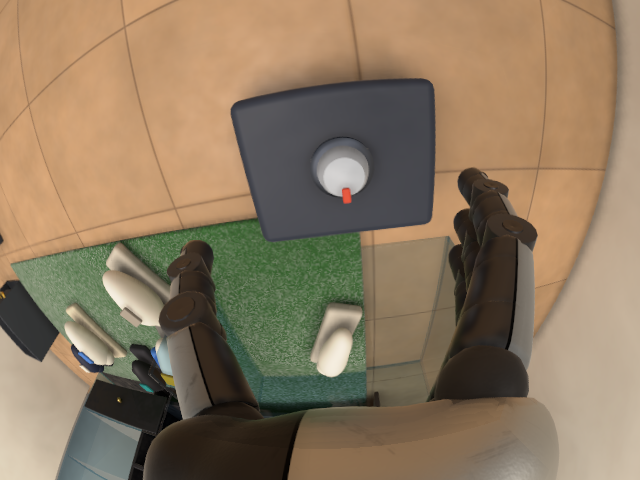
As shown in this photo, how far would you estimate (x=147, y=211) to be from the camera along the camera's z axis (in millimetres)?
406

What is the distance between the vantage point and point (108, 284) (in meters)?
0.381

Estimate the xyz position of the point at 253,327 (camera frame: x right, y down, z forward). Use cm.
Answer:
(-14.7, 19.3, 55.3)

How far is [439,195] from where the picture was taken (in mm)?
389

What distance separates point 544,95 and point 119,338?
1.201 metres

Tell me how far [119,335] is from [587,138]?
4.237 feet

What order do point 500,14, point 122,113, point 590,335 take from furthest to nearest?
point 590,335 > point 122,113 > point 500,14

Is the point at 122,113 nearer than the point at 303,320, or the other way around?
the point at 122,113

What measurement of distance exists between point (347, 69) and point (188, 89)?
219 mm

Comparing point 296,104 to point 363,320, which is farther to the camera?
point 363,320

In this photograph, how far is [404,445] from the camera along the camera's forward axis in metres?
0.025

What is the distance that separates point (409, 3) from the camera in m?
0.233

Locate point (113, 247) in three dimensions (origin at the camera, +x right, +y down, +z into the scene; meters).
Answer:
(-0.430, 0.016, 0.437)

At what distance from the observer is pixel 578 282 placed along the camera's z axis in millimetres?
456

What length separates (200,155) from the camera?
1.165 ft

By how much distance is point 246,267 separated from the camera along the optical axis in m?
0.457

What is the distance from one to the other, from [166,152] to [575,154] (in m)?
0.730

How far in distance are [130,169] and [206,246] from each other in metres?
0.365

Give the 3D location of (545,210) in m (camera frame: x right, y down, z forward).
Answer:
(0.449, -0.059, 0.394)

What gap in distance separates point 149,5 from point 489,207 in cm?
46.4

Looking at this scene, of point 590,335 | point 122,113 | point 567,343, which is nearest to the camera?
point 122,113

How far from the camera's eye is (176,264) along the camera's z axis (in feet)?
0.384

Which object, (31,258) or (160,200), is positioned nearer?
(160,200)
